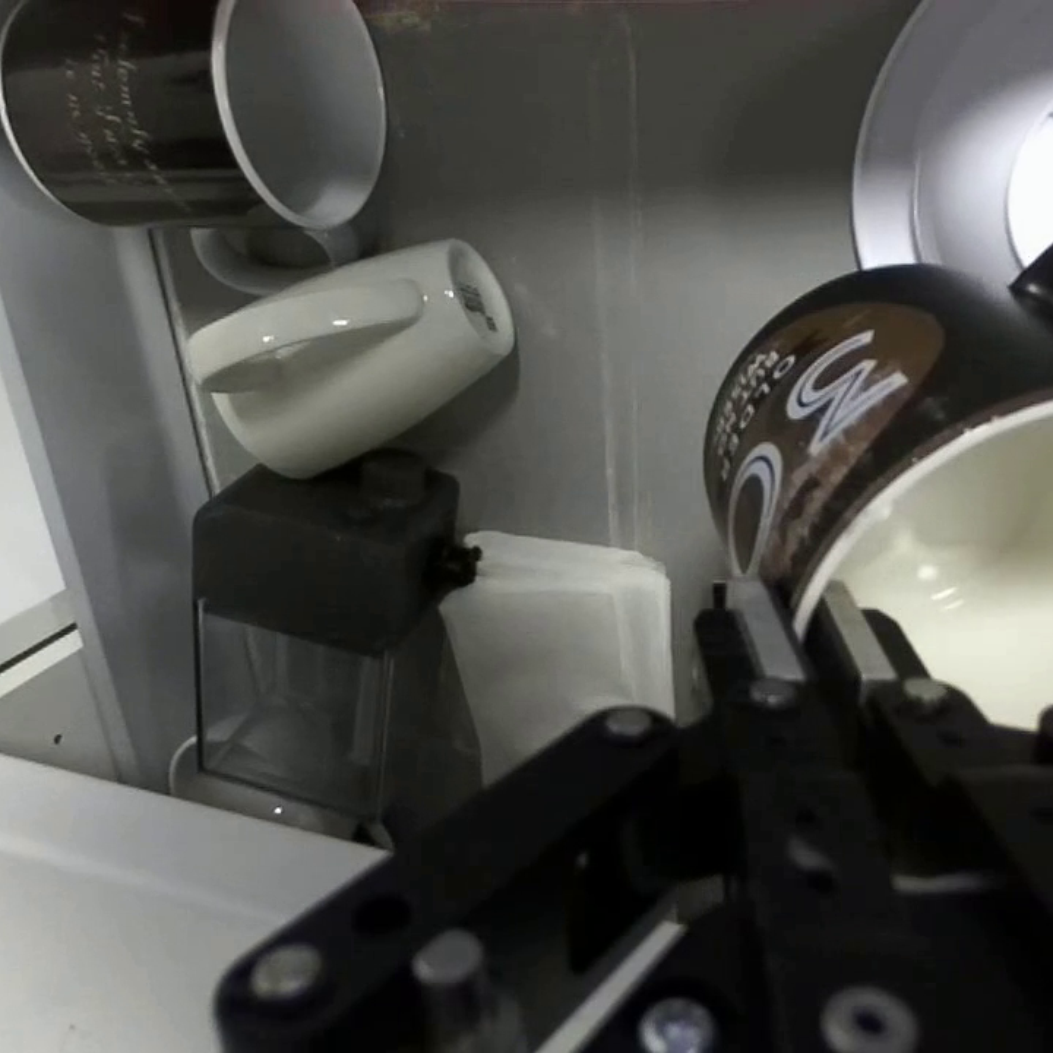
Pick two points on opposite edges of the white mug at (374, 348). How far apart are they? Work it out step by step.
Actual size ≈ 11.6 cm
Opposite edges: (222, 418), (502, 290)
Size in the image = √((502 − 222)² + (418 − 290)²) = 308 px
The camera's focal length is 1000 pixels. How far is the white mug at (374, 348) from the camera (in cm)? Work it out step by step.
Depth = focal length × actual size / size in the image = 1000 × 11.6 / 308 = 37.7 cm
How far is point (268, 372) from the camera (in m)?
0.356
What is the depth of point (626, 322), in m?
0.379
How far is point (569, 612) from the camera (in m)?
0.402
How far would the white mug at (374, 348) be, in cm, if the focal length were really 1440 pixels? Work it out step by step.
Depth = focal length × actual size / size in the image = 1440 × 11.6 / 308 = 54.2 cm
